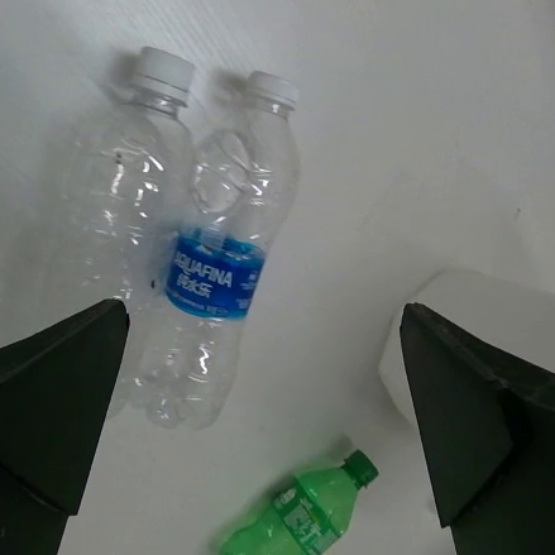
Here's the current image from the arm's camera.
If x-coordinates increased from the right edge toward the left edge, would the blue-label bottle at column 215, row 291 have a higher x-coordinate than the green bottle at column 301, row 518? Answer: yes
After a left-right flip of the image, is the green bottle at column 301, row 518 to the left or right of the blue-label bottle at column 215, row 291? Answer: left
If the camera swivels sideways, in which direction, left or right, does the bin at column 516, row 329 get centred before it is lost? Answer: right
